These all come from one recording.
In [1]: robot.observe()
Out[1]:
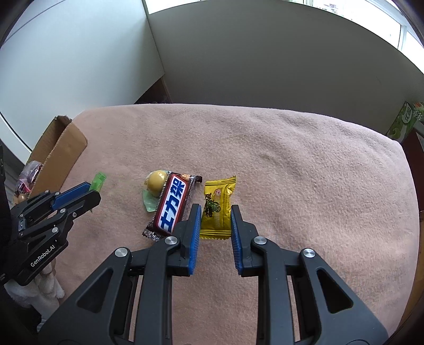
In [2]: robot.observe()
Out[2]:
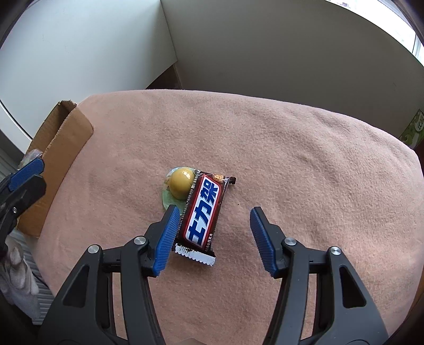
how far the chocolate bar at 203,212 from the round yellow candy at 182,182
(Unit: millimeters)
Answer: About 34 millimeters apart.
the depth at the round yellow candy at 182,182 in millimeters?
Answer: I'd say 139 millimeters.
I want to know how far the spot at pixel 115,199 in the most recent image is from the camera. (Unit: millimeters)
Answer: That's 161 millimeters.
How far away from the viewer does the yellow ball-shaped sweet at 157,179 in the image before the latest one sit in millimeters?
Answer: About 165 millimeters from the camera.
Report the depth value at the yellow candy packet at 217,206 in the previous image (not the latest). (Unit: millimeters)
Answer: Approximately 114 millimeters.
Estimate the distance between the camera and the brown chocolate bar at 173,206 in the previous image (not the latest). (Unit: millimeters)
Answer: It's roughly 145 millimeters from the lens.
